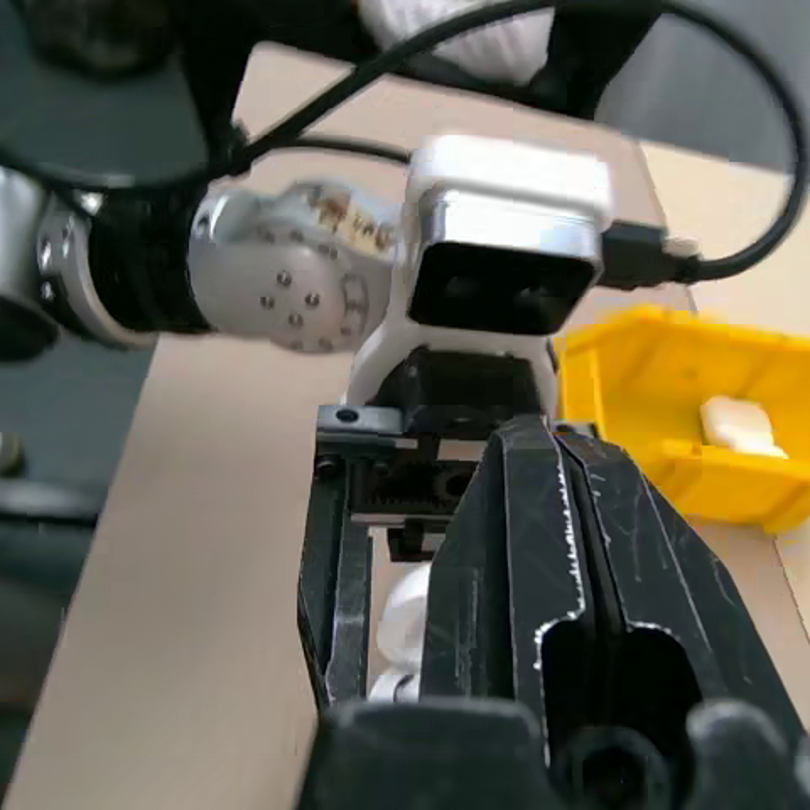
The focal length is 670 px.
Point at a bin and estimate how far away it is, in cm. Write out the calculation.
Location: (648, 397)
Edges: (697, 515), (736, 328)
Span in the image = √((736 − 697)² + (515 − 328)²) = 191 px
Physical span ≈ 12.0 cm
Distance = focal length × physical span / span in the image = 670 × 12.0 / 191 = 42.1 cm
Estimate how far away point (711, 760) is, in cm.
4.8
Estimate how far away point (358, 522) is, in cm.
17.2
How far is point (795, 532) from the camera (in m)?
0.434
